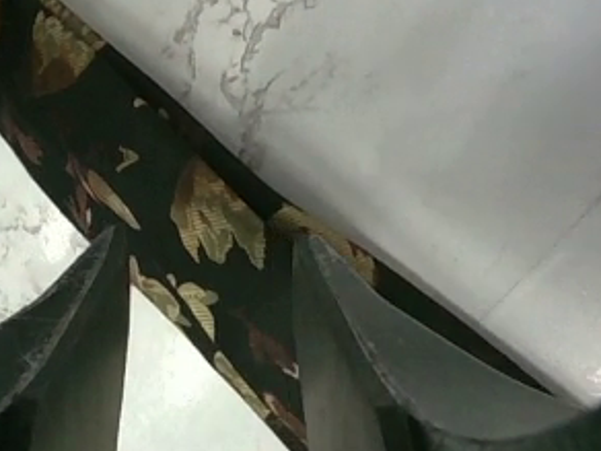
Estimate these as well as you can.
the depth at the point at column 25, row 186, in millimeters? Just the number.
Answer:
240
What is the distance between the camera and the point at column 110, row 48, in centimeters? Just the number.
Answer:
19.5
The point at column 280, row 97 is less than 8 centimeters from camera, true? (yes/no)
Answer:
No
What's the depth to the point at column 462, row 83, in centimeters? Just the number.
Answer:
15.0
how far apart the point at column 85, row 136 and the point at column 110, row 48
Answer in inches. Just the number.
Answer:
0.9
